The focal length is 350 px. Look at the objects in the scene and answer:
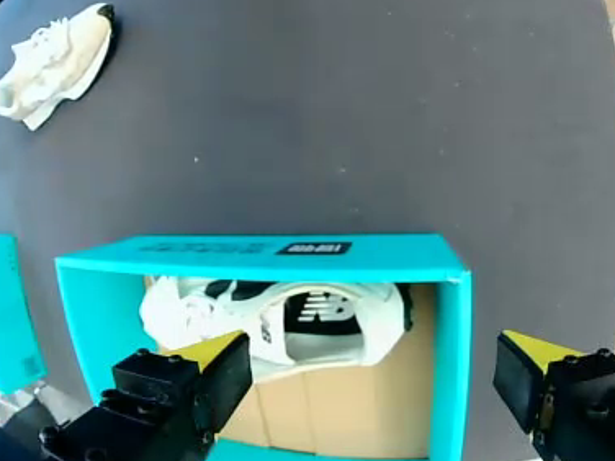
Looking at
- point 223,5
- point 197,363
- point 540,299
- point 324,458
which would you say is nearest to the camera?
point 197,363

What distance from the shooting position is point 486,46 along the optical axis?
0.282 meters

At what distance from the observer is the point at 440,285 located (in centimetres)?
29.2

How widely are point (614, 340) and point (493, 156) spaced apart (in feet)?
0.937

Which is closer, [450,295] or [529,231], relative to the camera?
[450,295]

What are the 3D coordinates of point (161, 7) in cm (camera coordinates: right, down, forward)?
(-21.8, -29.3, 37.2)

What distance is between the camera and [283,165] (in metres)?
0.353

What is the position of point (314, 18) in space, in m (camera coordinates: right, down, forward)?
(-0.001, -0.226, 0.324)

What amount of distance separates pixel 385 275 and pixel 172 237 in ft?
0.916

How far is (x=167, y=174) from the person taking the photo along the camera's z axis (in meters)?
0.393

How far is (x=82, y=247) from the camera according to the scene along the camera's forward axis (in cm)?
45.5

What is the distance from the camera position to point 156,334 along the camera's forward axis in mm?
346

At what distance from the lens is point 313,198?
350mm

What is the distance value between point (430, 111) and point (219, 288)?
26.2cm

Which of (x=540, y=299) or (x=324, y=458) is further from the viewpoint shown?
(x=324, y=458)

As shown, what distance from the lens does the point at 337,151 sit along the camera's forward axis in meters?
0.337

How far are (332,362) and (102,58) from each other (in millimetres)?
496
